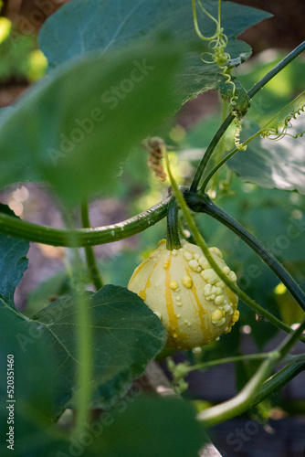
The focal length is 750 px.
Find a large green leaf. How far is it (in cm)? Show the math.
Location: (110, 338)
Edges: (52, 350), (164, 329)
Size in pixels = sqrt((164 - 52)**2 + (350 - 329)**2) = 114 px
Actual size ~ 7.5 cm
Depth = focal length * actual size / size in pixels = 750 * 7.5 / 114 = 49.3 cm
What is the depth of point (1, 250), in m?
0.590
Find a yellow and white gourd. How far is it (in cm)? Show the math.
Location: (186, 294)
Edges: (151, 253), (221, 334)
Size in pixels = sqrt((221 - 151)**2 + (334 - 253)**2) = 107 px
Actual size ~ 7.8 cm
Depth = focal length * actual size / size in pixels = 750 * 7.8 / 107 = 54.7 cm
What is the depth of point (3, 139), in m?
0.374
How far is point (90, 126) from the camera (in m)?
0.371
